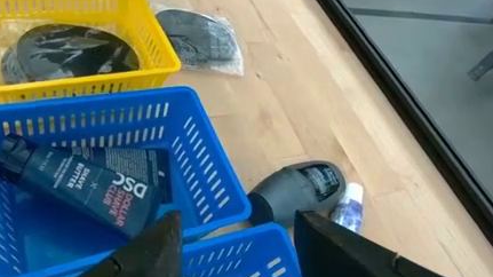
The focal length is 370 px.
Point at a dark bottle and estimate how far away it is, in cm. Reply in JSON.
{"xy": [54, 174], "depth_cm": 21.8}
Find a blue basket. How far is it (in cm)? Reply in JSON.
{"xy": [44, 240], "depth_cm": 24.4}
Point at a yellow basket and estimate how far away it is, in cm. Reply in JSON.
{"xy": [106, 6], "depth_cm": 33.9}
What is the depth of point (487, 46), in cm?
267.9
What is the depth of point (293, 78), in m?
0.422
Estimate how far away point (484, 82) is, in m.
2.373
